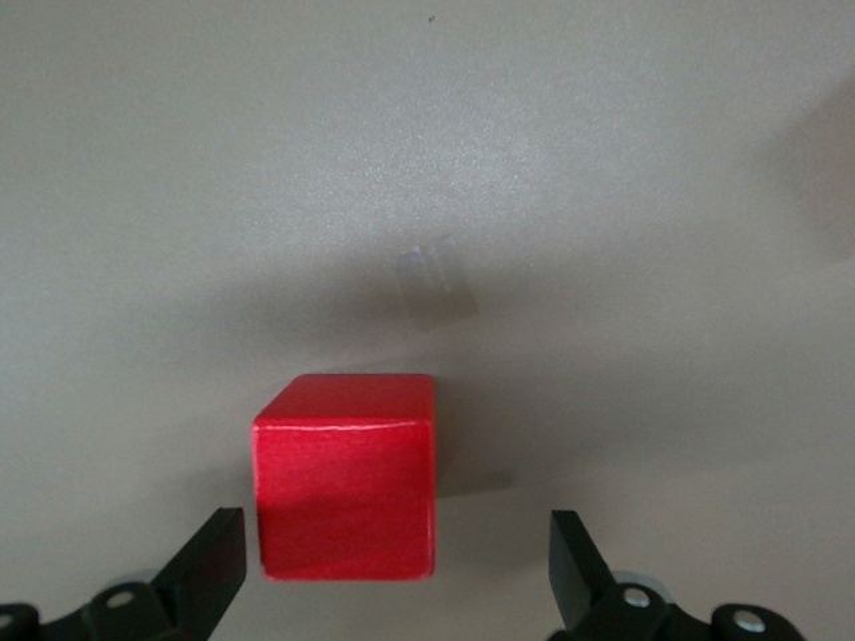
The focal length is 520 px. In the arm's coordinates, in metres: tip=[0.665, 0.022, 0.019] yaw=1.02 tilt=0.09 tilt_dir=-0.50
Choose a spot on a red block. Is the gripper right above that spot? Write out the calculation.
Red block: pixel (342, 441)
Where the gripper would land: (399, 521)
Offset right in the image ≈ -0.012 m
Offset up in the image ≈ 0.037 m
Image right, in the arm's axes = (cos(yaw), sin(yaw)) = (cos(1.02), sin(1.02)) = (0.523, 0.852)
Image up, in the arm's axes = (-sin(yaw), cos(yaw)) = (-0.852, 0.523)
Move = offset right * image right + offset up * image up = -0.012 * (0.523, 0.852) + 0.037 * (-0.852, 0.523) = (-0.038, 0.009) m
Target = tip + move = (0.665, 0.022) + (-0.038, 0.009) = (0.627, 0.031) m
Distance to move = sqrt((-0.038)^2 + 0.009^2) = 0.039 m
Lined up (within 0.02 m)? 0.039 >= 0.02, so no
